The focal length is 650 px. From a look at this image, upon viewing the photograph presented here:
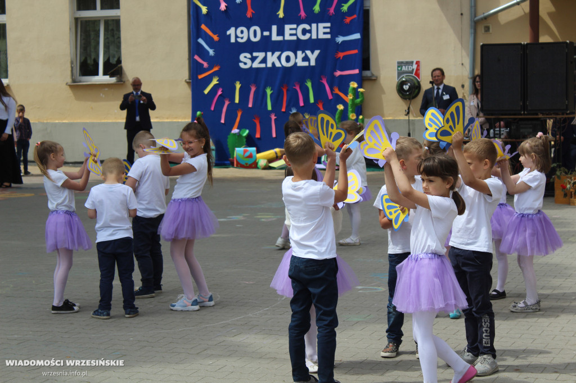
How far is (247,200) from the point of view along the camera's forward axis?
40.2 ft

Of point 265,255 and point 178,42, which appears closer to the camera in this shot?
point 265,255

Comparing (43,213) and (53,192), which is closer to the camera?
(53,192)

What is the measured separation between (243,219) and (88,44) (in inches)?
439

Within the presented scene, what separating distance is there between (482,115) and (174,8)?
31.6ft

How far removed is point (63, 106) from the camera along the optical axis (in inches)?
744

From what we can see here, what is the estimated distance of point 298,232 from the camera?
4016 mm

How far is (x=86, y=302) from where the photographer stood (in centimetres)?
599

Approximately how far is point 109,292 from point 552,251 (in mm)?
3808

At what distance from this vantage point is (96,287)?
6.53 meters

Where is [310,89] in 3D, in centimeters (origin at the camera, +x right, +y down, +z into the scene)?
(59, -272, 1734)

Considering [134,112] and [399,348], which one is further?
[134,112]

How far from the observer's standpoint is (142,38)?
59.6 feet

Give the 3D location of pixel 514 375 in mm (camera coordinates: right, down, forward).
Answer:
(1422, 1154, 4102)

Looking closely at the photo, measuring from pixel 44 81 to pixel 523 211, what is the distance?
16416mm

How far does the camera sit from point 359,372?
4246mm

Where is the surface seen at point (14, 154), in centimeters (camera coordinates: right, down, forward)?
(-584, -80, 1400)

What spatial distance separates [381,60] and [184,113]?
5.59 m

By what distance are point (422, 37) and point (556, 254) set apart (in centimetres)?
992

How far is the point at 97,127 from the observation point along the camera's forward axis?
1852 cm

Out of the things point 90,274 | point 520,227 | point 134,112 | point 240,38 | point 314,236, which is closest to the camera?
point 314,236

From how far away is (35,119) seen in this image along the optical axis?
19062 mm

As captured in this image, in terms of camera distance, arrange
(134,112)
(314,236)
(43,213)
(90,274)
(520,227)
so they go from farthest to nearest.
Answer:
(134,112) > (43,213) > (90,274) > (520,227) > (314,236)
